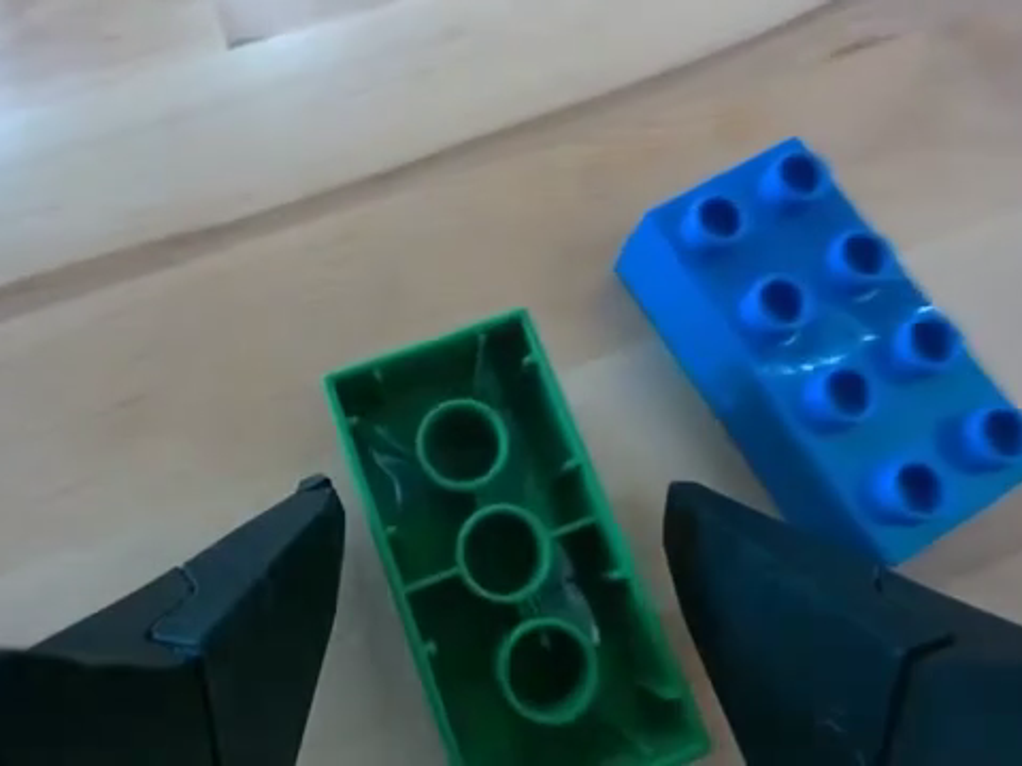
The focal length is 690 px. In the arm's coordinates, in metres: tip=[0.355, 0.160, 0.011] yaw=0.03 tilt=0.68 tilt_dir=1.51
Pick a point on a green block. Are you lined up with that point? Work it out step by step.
Green block: at (512, 543)
Going straight down, the gripper lands at: (508, 509)
Offset right in the image ≈ -0.001 m
Offset up in the image ≈ -0.007 m
Image right, in the arm's axes = (cos(yaw), sin(yaw)) = (cos(0.03), sin(0.03)) = (1.000, 0.030)
Image up, in the arm's axes = (-sin(yaw), cos(yaw)) = (-0.030, 1.000)
Move = offset right × image right + offset up × image up = -0.001 × (1.000, 0.030) + (-0.007) × (-0.030, 1.000) = (-0.001, -0.007) m
New position = tip + move = (0.355, 0.160) + (-0.001, -0.007) = (0.354, 0.153) m
Distance to move = √((-0.001)² + (-0.007)²) = 0.007 m
Lined up (within 0.02 m)? 0.007 < 0.02, so yes
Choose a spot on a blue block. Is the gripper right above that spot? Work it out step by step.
Blue block: at (833, 352)
Going straight down, the gripper lands at: (508, 509)
Offset right in the image ≈ 0.046 m
Offset up in the image ≈ 0.021 m
Image right, in the arm's axes = (cos(yaw), sin(yaw)) = (cos(0.03), sin(0.03)) = (1.000, 0.030)
Image up, in the arm's axes = (-sin(yaw), cos(yaw)) = (-0.030, 1.000)
Move = offset right × image right + offset up × image up = 0.046 × (1.000, 0.030) + 0.021 × (-0.030, 1.000) = (0.045, 0.022) m
New position = tip + move = (0.355, 0.160) + (0.045, 0.022) = (0.400, 0.182) m
Distance to move = √(0.045² + 0.022²) = 0.050 m
Lined up (within 0.02 m)? 0.050 ≥ 0.02, so no
